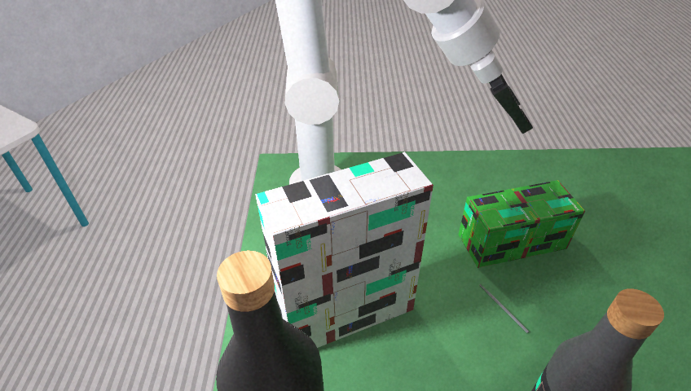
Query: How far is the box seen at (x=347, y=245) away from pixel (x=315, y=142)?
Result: 0.233 metres
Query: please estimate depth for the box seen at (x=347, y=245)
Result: 0.448 metres
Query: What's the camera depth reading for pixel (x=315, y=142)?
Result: 0.642 metres
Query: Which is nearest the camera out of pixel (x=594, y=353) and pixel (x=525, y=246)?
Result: pixel (x=594, y=353)
